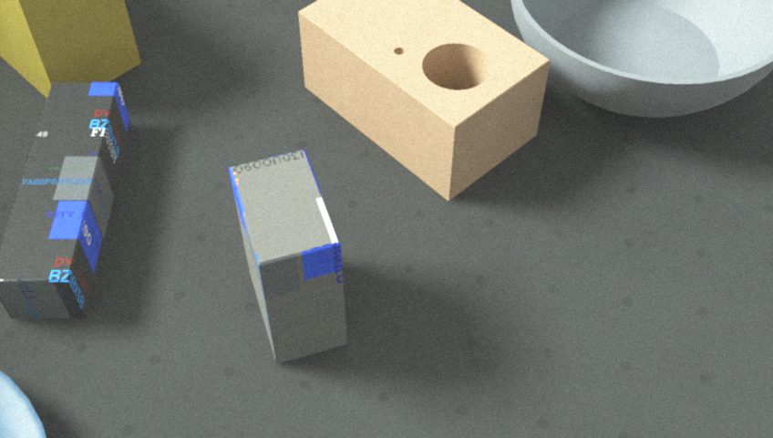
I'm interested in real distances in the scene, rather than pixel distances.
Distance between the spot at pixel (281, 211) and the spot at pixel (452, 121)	97 millimeters
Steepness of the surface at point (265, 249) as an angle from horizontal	0 deg
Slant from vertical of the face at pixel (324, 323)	0 deg
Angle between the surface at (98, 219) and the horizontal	90 deg
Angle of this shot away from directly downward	38 deg
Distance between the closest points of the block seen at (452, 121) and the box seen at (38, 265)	90 millimeters
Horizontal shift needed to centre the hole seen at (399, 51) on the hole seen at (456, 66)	28 millimeters
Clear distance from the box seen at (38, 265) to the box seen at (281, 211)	68 millimeters
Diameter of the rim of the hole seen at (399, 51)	5 millimeters
